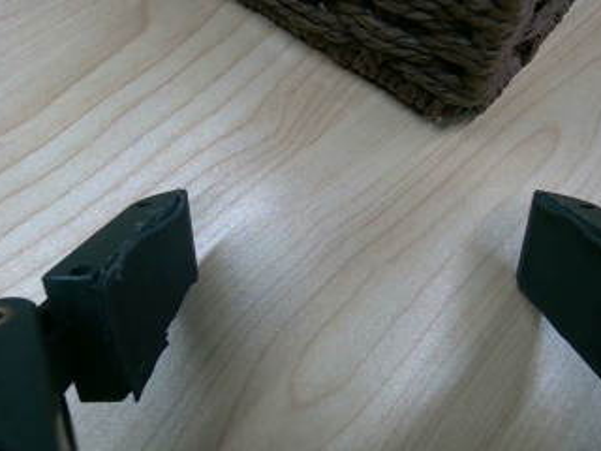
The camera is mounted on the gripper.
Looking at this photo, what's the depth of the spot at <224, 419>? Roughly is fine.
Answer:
9 cm.
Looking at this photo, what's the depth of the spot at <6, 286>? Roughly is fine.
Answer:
11 cm.
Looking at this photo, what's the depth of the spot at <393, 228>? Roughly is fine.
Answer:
11 cm.
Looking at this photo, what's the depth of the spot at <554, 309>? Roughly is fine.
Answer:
8 cm.
